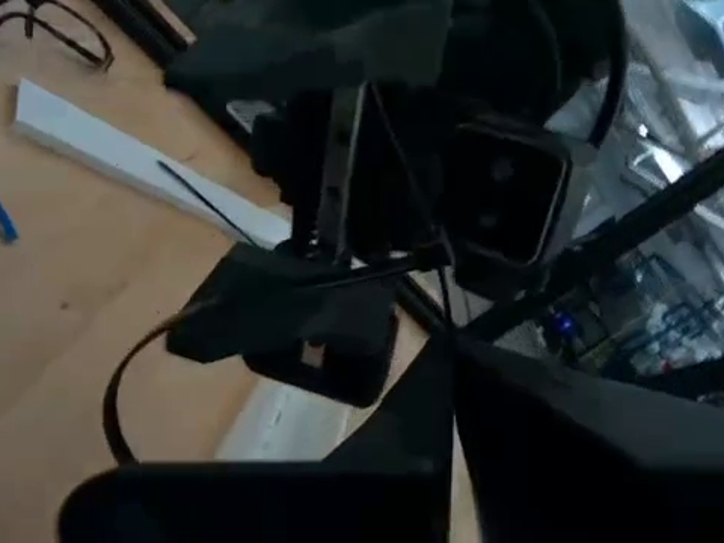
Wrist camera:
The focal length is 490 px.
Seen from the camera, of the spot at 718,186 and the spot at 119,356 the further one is the spot at 718,186.
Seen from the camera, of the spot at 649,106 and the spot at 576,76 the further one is the spot at 649,106.
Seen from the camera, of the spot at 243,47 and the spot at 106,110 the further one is the spot at 106,110.
